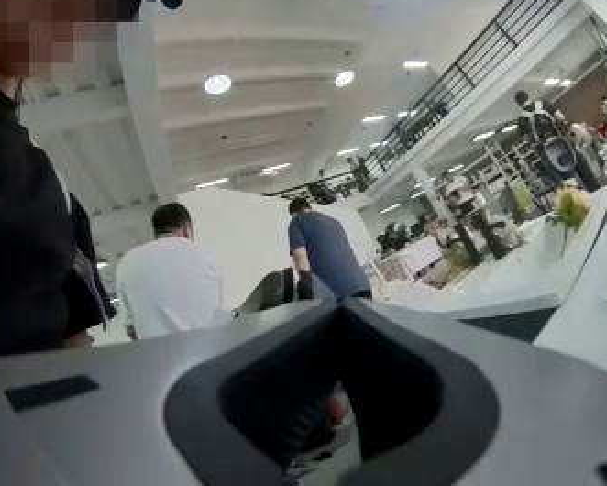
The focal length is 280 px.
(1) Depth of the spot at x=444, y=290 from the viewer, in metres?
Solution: 0.879 metres
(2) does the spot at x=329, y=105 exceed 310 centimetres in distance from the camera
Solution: yes
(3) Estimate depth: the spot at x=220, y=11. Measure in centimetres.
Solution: 338.2 centimetres
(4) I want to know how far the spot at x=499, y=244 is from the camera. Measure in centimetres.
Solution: 86.3 centimetres
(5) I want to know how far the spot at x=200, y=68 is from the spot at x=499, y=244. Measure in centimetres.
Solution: 548.2 centimetres
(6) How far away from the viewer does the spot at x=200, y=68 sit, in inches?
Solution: 173.0 inches
